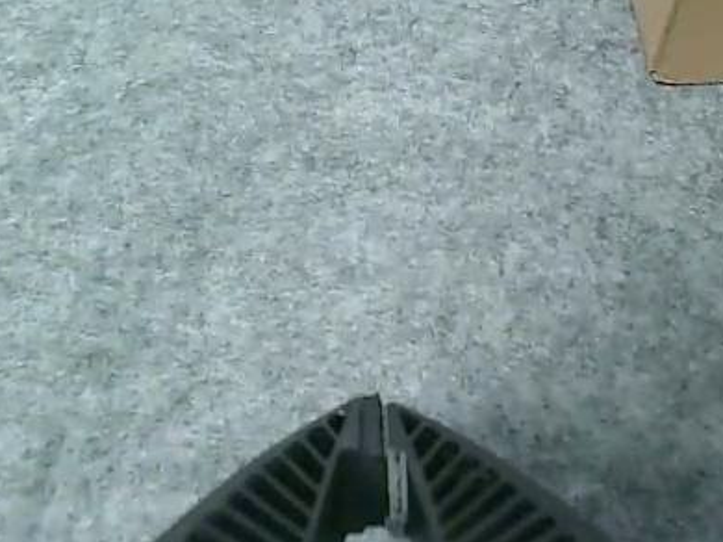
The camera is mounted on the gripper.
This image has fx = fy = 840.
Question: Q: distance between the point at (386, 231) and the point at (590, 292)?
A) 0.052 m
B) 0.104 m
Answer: A) 0.052 m

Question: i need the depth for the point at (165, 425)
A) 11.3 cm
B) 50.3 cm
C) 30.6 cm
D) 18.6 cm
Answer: D) 18.6 cm

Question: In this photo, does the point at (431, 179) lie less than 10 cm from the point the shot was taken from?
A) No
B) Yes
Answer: A) No

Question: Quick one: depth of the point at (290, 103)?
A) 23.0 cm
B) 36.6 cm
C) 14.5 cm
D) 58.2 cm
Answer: A) 23.0 cm

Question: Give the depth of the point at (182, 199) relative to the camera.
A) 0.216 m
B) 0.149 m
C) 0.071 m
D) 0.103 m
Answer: A) 0.216 m

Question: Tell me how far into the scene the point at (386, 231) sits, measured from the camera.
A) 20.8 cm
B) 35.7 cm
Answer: A) 20.8 cm

